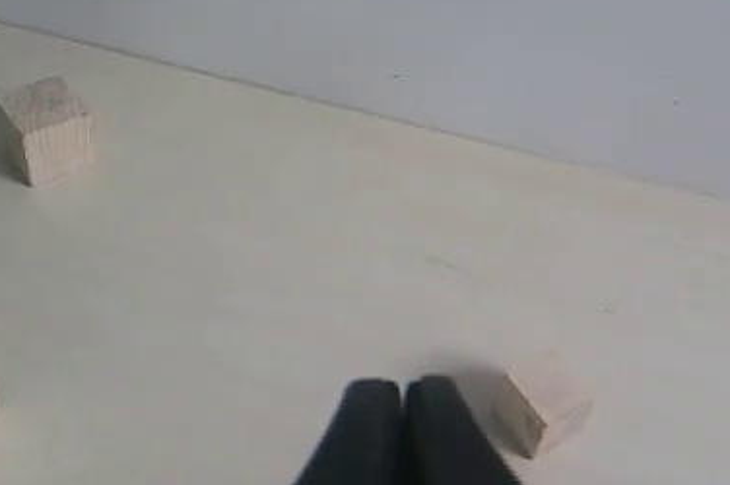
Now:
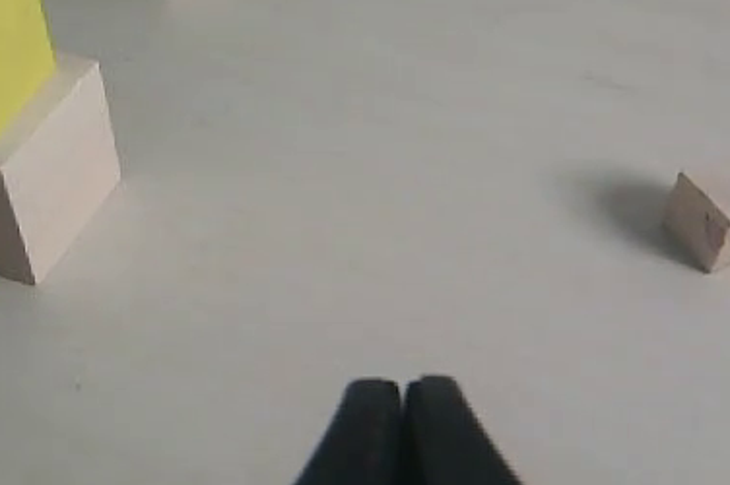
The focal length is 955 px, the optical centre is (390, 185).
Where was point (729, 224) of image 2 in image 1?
[544, 425]
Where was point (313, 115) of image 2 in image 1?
[180, 319]
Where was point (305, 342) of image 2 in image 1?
out of view
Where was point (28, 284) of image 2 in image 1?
out of view
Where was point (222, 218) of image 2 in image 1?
[98, 442]
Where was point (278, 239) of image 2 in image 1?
[152, 460]
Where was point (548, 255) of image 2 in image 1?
hidden
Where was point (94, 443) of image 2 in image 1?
out of view
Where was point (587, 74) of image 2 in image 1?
[427, 255]
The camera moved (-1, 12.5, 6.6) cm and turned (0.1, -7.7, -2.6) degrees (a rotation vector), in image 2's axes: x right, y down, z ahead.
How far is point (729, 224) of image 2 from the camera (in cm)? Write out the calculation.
In image 1: (544, 425)
Lens distortion: small
Corrected for the turn = (544, 425) rotated by (-0.1, 7.7, 2.6) degrees = (668, 444)
Disparity in y = 444 - 224 = 220 px
Pixels from centre = 444 - 185 = 259 px
Depth = (focal length × move down - pixels from centre × move ahead) / disparity = (955 × 12.5 - 259 × 6.6) / 220 = (11937.5 - 1709.4) / 220 = 10228.1 / 220 = 46.5 cm
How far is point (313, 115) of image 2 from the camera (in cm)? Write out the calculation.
In image 1: (180, 319)
Lens distortion: small
Corrected for the turn = (180, 319) rotated by (-0.1, 7.7, 2.6) degrees = (306, 311)
Disparity in y = 311 - 115 = 196 px
Pixels from centre = 311 - 185 = 126 px
Depth = (focal length × move down - pixels from centre × move ahead) / disparity = (955 × 12.5 - 126 × 6.6) / 196 = (11937.5 - 831.6) / 196 = 11105.9 / 196 = 56.7 cm
